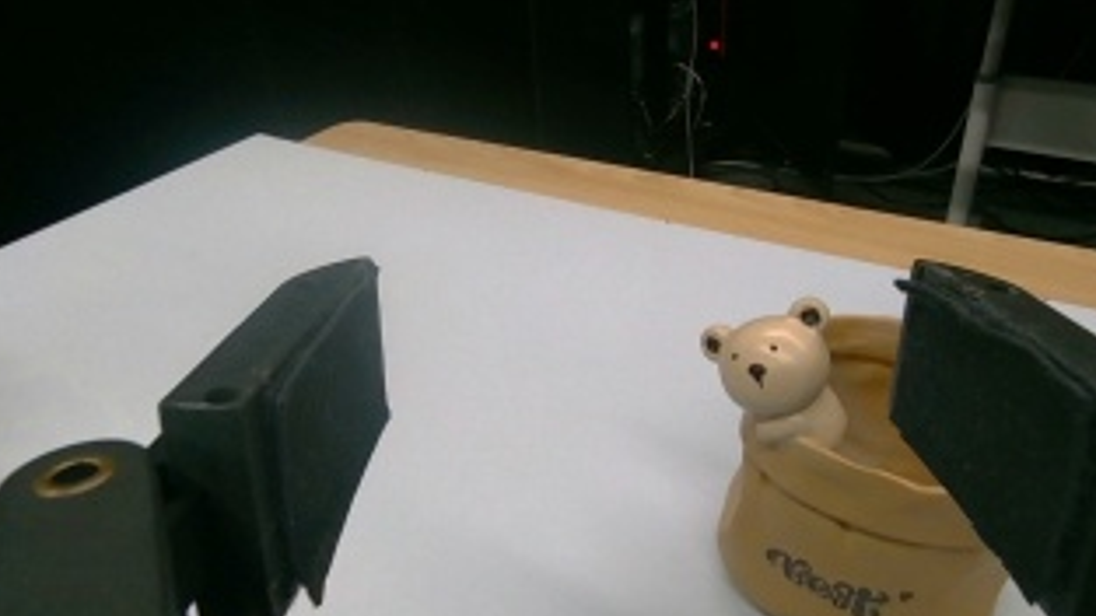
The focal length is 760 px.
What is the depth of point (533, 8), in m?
1.460
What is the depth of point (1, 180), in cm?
86.5
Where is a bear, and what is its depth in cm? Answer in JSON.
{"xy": [772, 358], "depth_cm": 18.7}
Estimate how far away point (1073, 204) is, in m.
1.787
